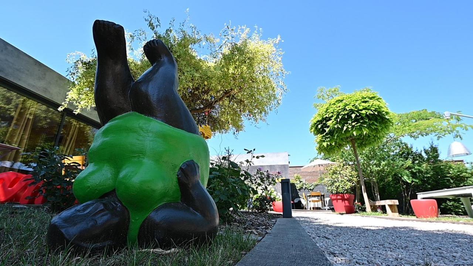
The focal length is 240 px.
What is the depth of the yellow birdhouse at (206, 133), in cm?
545.3
